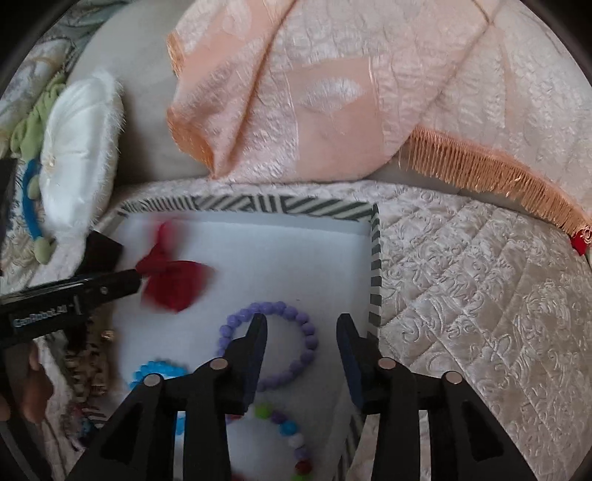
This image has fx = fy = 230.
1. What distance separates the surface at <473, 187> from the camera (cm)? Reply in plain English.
From the viewpoint of this photo, the surface at <473, 187> is 19.6 cm away.
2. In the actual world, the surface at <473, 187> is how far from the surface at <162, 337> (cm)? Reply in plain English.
A straight line from the surface at <473, 187> to the surface at <162, 337> would be 35.1 cm long.
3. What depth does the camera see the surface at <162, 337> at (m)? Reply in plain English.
From the lens, the surface at <162, 337> is about 0.159 m away.
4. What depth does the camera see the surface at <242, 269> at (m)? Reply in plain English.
Measured from the camera, the surface at <242, 269> is 0.190 m away.
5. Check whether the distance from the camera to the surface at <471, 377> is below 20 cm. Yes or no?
Yes.
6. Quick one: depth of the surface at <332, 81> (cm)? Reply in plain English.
The camera is separated from the surface at <332, 81> by 17.6 cm.
